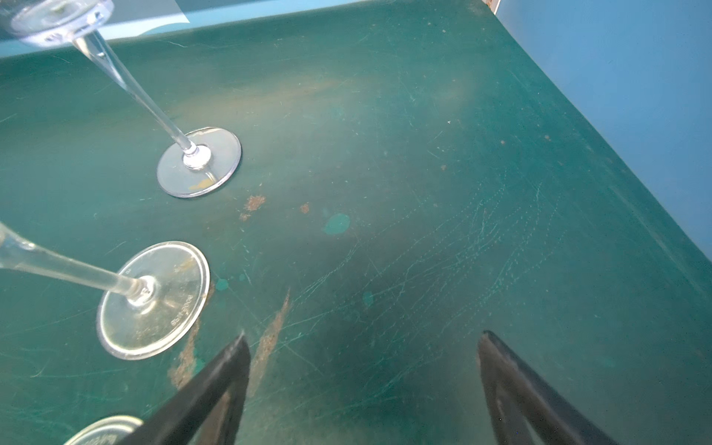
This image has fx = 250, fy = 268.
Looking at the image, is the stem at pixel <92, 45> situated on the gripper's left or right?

Left.

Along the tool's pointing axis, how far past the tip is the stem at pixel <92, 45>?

9.2 cm.

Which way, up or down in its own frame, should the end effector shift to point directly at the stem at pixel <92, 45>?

Up.

